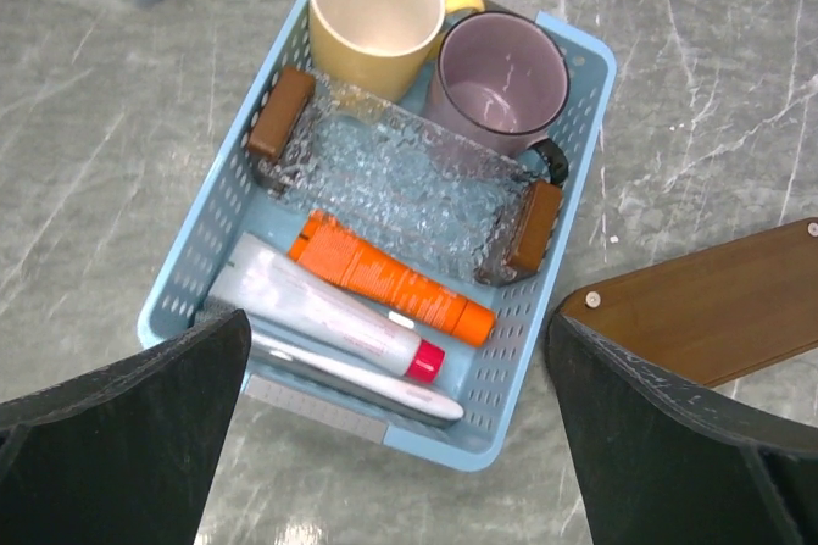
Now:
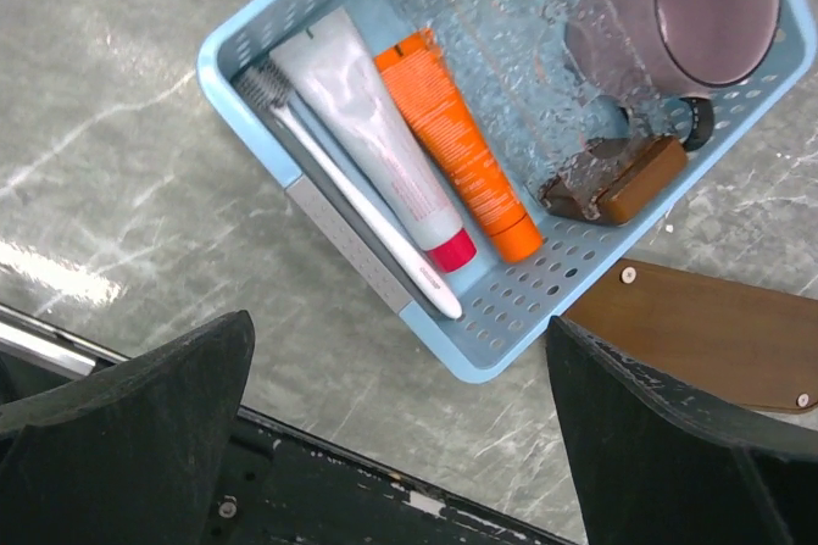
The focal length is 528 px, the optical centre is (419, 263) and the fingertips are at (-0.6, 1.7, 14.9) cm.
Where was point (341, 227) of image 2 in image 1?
[309, 401]
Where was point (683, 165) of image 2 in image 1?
[560, 196]
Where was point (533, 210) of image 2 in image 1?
[478, 293]
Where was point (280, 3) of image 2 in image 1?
[185, 259]
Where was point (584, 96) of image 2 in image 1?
[445, 194]
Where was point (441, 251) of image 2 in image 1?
[415, 368]
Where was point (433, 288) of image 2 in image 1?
[426, 402]
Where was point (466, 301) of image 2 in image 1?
[464, 398]
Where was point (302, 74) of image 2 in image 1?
[238, 295]
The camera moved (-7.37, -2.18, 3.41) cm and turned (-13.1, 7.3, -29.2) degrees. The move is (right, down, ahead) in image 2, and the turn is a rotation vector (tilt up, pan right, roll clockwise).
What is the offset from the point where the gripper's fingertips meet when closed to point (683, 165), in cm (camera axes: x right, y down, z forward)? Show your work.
Same point in image 1: (560, 196)
Lens distortion: small
Without the rotation = (560, 196) rotated by (13.1, -7.3, 29.2) degrees = (542, 140)
Disparity in x = 542 - 683 = -141 px
Pixels from centre = 542 - 419 = 123 px
Depth = (focal length * move right - pixels from centre * move ahead) / disparity = (528 * (-7.37) - 123 * 3.41) / (-141) = (-3891.36 - 419.43) / (-141) = -4310.79 / (-141) = 30.6 cm
Right of the camera = (x - centre x) * depth / focal length = (683 - 419) * 30.6 / 528 = 15.3 cm
Down from the camera = (y - centre y) * depth / focal length = (165 - 263) * 30.6 / 528 = -5.7 cm
Offset = (right, down, depth) - fingertips = (15.3, -5.7, 30.6) - (-0.6, 1.7, 14.9) = (15.9, -7.4, 15.7) cm
Between the fingers? no
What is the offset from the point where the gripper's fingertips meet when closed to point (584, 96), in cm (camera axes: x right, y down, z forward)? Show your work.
Same point in image 1: (445, 194)
Lens distortion: small
Without the rotation = (445, 194) rotated by (13.1, -7.3, 29.2) degrees = (443, 77)
Disparity in x = 443 - 584 = -141 px
Pixels from centre = 443 - 419 = 24 px
Depth = (focal length * move right - pixels from centre * move ahead) / disparity = (528 * (-7.37) - 24 * 3.41) / (-141) = (-3891.36 - 81.84) / (-141) = -3973.2 / (-141) = 28.2 cm
Right of the camera = (x - centre x) * depth / focal length = (584 - 419) * 28.2 / 528 = 8.8 cm
Down from the camera = (y - centre y) * depth / focal length = (96 - 263) * 28.2 / 528 = -8.9 cm
Offset = (right, down, depth) - fingertips = (8.8, -8.9, 28.2) - (-0.6, 1.7, 14.9) = (9.4, -10.6, 13.3) cm
Between the fingers? no
